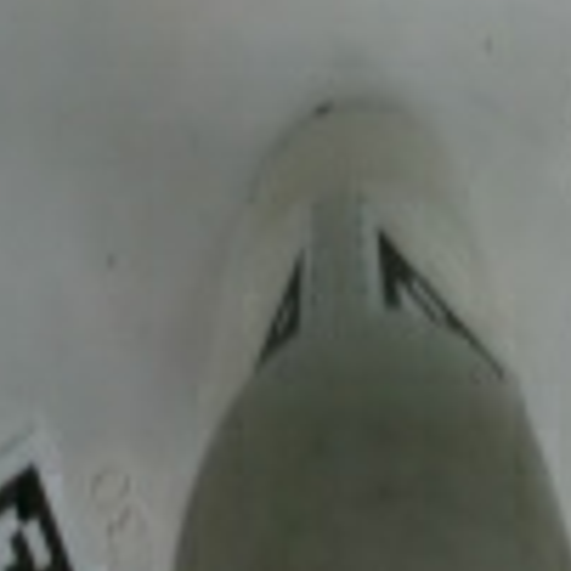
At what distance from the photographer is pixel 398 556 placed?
0.061 m

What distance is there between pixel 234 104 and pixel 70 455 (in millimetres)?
41

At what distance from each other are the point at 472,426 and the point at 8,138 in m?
0.087

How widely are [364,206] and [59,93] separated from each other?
0.053 m

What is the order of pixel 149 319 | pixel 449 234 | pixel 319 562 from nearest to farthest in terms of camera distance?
pixel 319 562 → pixel 449 234 → pixel 149 319

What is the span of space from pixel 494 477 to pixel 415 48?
0.069 m

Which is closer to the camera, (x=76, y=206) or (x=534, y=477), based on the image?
(x=534, y=477)

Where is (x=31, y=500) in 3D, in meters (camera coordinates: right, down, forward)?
(-0.039, 0.019, 0.150)

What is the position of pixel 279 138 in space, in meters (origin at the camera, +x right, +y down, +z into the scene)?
(-0.001, -0.013, 0.137)

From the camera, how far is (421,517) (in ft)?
0.210

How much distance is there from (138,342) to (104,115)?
20 mm

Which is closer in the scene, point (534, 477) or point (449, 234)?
point (534, 477)

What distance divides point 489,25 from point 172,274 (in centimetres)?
5.3

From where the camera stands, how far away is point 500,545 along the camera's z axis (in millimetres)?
64

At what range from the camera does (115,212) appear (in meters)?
0.140

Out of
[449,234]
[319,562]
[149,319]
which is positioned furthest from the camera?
[149,319]

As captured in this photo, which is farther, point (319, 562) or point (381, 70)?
point (381, 70)

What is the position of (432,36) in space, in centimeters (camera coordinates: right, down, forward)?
(2.2, -2.1, 13.3)

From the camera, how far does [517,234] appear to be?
13.8 centimetres

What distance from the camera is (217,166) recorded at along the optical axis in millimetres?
138

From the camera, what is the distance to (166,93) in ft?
0.447

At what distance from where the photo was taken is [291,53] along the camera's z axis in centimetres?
13.4

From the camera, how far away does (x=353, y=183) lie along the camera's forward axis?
122mm
